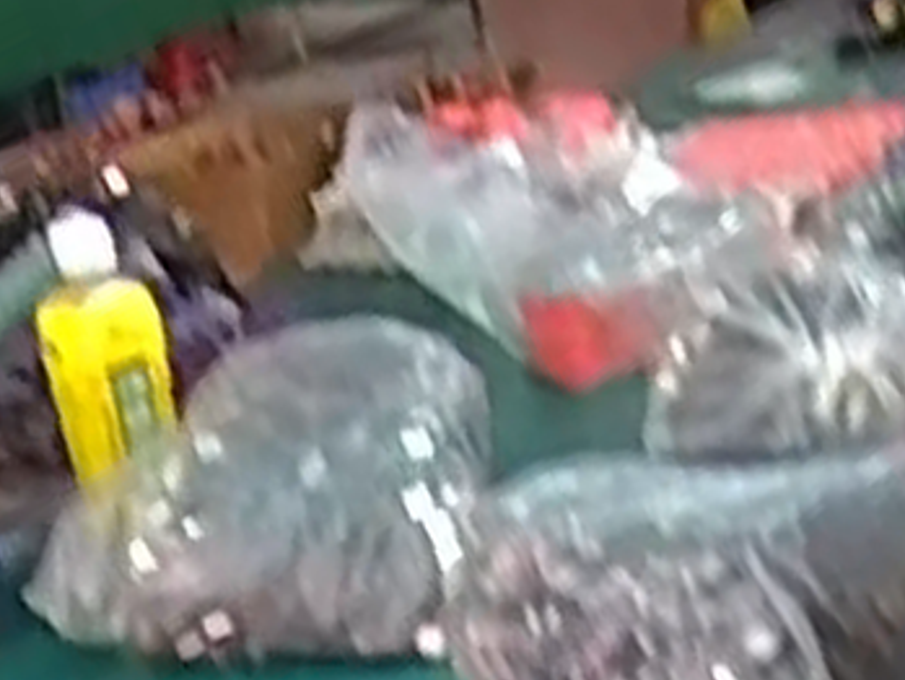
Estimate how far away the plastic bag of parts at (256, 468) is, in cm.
114.0
